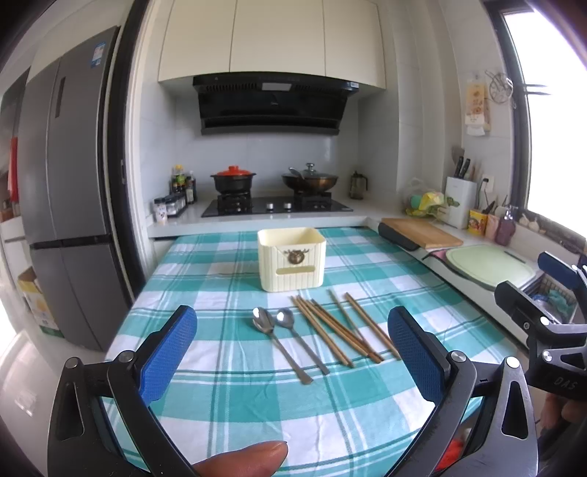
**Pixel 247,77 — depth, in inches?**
Estimated at 34.7in.

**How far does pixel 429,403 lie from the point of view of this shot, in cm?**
Its depth is about 23.2cm.

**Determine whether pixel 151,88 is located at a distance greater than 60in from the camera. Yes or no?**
No.

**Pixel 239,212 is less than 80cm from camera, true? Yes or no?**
No.

